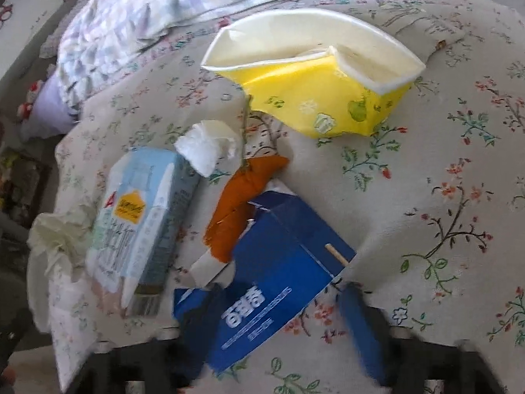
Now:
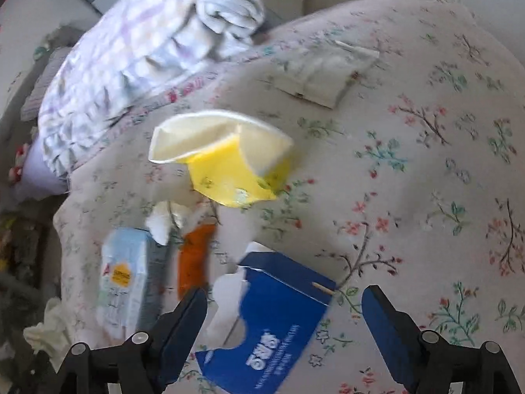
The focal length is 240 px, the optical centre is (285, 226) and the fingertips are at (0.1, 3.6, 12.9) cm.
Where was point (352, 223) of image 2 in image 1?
[448, 185]
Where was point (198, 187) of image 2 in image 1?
[263, 107]
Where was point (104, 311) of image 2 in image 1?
[98, 254]
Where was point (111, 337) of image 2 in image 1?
[104, 290]
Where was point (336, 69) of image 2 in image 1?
[426, 32]
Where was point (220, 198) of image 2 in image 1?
[294, 122]
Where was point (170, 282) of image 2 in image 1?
[195, 224]
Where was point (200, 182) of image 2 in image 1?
[266, 101]
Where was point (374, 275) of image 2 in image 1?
[465, 248]
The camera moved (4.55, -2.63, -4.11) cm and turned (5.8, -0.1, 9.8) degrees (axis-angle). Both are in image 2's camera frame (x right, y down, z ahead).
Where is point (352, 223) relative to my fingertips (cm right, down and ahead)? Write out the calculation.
In image 1: (448, 185)
Lens distortion: too large to triangulate
Estimated depth ≈ 16.1 cm
Right of the camera ≈ 4.7 cm
Down from the camera ≈ -0.2 cm
Offset = (right, down, depth) − fingertips = (4.7, -0.2, 16.1) − (0.1, 3.6, 12.9) = (4.6, -3.8, 3.2) cm
Between the fingers? no
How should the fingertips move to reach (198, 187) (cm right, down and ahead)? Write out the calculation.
In image 1: (263, 107)
Lens distortion: significant, but it mostly cancels in the depth
Without the rotation = (263, 107) rotated by (-5.8, 0.1, -9.8) degrees = (247, 141)
Parallax in x = 247 − 198 = 49 px
Pixels from centre = 247 − 285 = -38 px
Depth = (focal length × move right − pixels from centre × move ahead) / parallax = (240 × 4.55 − (-38) × (-4.11)) / 49 = (1092 − 156.18) / 49 = 935.82 / 49 = 19.1 cm
Right of the camera ≈ -7.2 cm
Down from the camera ≈ -3.2 cm
Offset = (right, down, depth) − fingertips = (-7.2, -3.2, 19.1) − (0.1, 3.6, 12.9) = (-7.3, -6.8, 6.2) cm
Between the fingers? no
